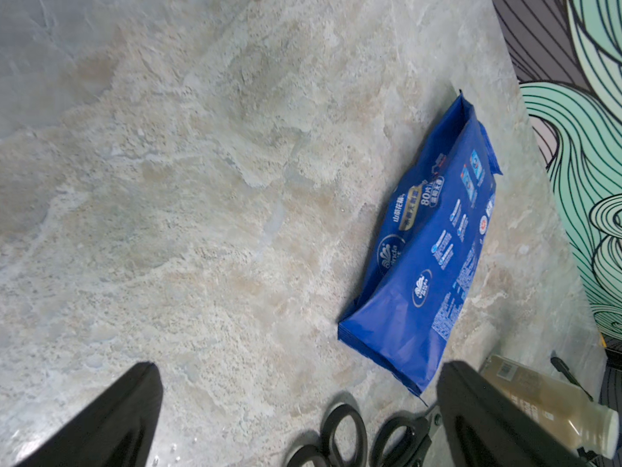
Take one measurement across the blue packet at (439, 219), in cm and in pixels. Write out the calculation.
True size ≈ 20.4 cm
Opposite edges: (380, 365), (479, 123)
Apparent size = √((479 - 380)² + (365 - 123)²) = 261 px
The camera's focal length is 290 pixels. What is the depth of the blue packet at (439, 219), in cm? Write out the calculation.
Distance = focal length × true size / apparent size = 290 × 20.4 / 261 = 22.7 cm
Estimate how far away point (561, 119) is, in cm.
41.4
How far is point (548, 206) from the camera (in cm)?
45.1
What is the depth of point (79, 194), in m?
0.130
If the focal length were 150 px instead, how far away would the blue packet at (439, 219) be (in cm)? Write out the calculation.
Distance = focal length × true size / apparent size = 150 × 20.4 / 261 = 11.7 cm
